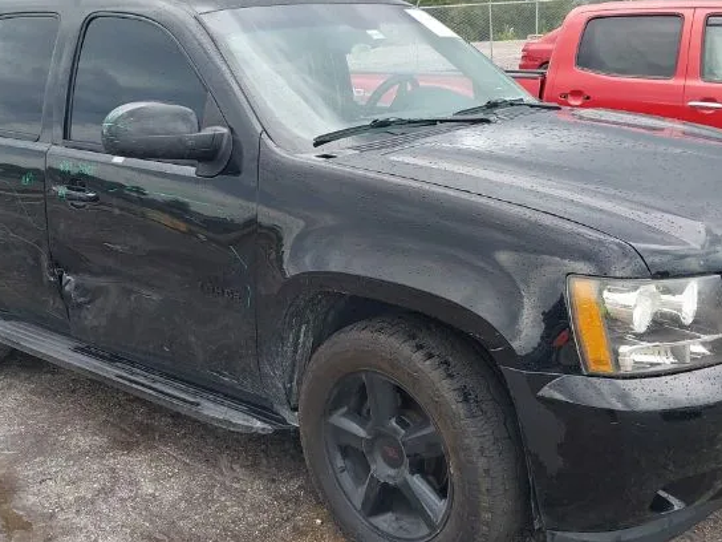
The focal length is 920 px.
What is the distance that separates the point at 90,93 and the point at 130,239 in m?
0.69

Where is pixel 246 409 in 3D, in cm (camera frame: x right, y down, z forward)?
(-42, 51, 338)

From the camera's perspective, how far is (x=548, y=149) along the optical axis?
311cm

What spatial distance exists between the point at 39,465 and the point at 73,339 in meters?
0.56

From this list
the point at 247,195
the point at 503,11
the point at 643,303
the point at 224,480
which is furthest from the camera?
the point at 503,11

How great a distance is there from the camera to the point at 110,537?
330 cm

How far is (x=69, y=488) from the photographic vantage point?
3.65 m

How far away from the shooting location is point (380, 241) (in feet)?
8.94

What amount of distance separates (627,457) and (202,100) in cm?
190

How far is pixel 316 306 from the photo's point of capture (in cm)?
307

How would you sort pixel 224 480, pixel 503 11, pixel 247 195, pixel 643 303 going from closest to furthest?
1. pixel 643 303
2. pixel 247 195
3. pixel 224 480
4. pixel 503 11

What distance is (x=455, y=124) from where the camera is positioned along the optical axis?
137 inches

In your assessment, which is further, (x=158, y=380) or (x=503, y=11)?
(x=503, y=11)

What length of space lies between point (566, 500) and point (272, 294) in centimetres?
115

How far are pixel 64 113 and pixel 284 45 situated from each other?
1013 mm

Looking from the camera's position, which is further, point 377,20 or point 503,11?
point 503,11

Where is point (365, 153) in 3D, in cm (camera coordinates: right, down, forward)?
(2, -39, 304)

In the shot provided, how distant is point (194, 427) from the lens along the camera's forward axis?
4165 mm

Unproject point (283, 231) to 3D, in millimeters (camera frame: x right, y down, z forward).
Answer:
(-252, -127, 2990)

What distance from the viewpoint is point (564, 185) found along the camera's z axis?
2722 mm

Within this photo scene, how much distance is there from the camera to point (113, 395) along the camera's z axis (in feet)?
14.9

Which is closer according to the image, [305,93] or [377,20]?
[305,93]

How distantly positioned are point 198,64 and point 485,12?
20.7 m
